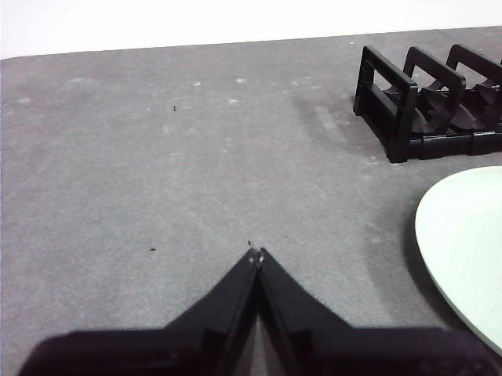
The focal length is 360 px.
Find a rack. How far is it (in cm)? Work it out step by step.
Location: (423, 103)
Edge pixels: (426, 52), (428, 158)
Size in the image = √((428 - 426)² + (158 - 52)²) = 106 px
True size ≈ 11.1 cm
Depth = focal length · true size / size in the image = 360 · 11.1 / 106 = 37.7 cm
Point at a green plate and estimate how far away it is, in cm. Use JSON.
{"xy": [467, 247], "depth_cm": 25.0}
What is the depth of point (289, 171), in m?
0.338
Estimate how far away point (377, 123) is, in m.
0.382
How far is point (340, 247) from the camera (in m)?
0.261
